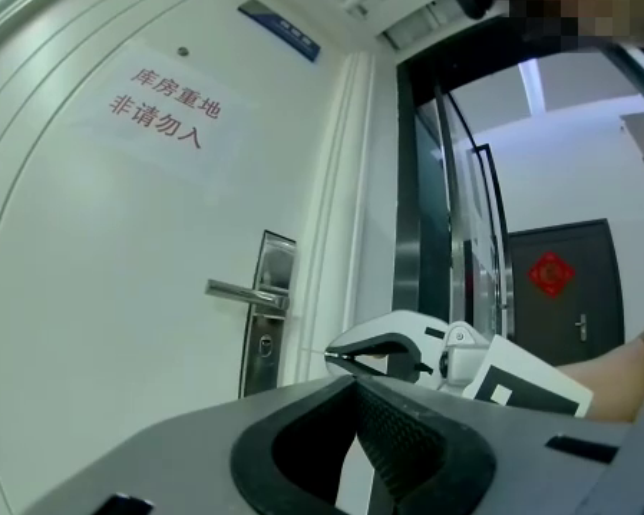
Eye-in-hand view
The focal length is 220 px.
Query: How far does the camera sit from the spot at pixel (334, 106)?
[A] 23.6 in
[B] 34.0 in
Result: [A] 23.6 in
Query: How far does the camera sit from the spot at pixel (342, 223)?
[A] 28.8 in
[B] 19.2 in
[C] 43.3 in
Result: [B] 19.2 in
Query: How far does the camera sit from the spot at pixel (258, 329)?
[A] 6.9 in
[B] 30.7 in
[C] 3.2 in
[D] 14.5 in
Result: [D] 14.5 in
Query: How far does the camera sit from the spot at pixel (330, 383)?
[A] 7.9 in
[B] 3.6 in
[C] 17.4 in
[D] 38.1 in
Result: [B] 3.6 in
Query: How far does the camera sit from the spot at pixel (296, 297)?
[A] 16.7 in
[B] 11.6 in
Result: [A] 16.7 in
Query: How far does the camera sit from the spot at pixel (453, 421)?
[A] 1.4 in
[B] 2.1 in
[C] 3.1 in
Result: [B] 2.1 in
